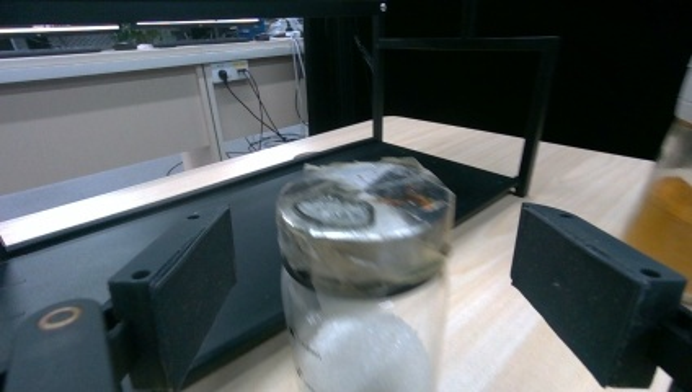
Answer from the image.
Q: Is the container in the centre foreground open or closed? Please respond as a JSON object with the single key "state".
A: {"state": "closed"}
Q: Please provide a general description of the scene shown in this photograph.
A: A clear container with a shiny metallic lid and white contents stands in the foreground between two dark gripper jaws. Behind it are a black rack on a light wooden table and, further back, a pale desk or partition with a power outlet and cables. Part of another container with amber-coloured contents is visible at the right edge.
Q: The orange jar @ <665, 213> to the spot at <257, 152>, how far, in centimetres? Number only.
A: 48.9
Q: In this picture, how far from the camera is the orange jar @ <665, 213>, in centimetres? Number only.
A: 23.0
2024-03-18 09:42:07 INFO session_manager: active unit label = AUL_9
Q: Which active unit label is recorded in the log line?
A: AUL_9
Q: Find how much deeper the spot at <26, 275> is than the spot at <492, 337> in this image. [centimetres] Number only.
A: 5.2
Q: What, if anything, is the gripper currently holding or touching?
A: The gripper does not appear to be holding or touching anything, as its jaws are open on either side of the container.
